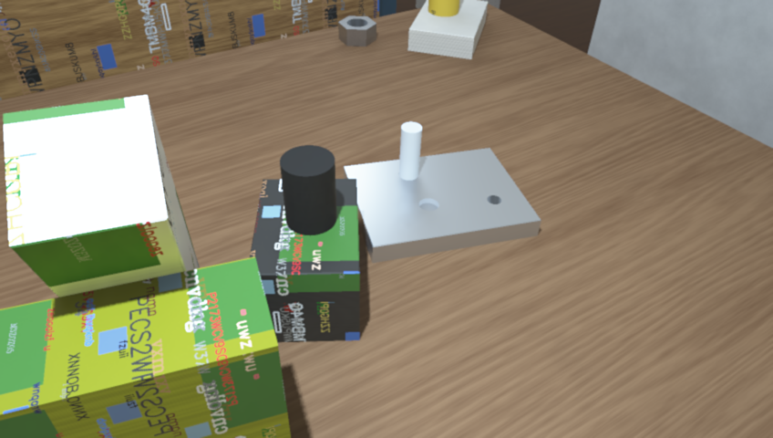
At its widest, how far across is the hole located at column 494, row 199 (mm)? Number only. 9
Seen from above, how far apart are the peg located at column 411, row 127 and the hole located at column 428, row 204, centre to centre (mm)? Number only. 33
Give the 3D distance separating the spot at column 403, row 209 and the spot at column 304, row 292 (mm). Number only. 108
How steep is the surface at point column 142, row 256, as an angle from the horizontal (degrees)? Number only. 66
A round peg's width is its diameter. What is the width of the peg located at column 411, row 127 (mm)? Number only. 13
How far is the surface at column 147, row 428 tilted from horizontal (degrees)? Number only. 90
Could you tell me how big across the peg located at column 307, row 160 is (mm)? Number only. 26
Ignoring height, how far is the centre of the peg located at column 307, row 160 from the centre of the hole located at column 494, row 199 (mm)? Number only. 125
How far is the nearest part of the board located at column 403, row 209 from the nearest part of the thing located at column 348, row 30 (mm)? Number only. 208
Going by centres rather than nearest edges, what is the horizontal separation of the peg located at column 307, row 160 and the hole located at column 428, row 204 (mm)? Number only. 88
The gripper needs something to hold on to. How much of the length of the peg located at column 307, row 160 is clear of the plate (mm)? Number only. 36
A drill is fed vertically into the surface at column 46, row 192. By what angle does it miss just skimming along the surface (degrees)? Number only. 66
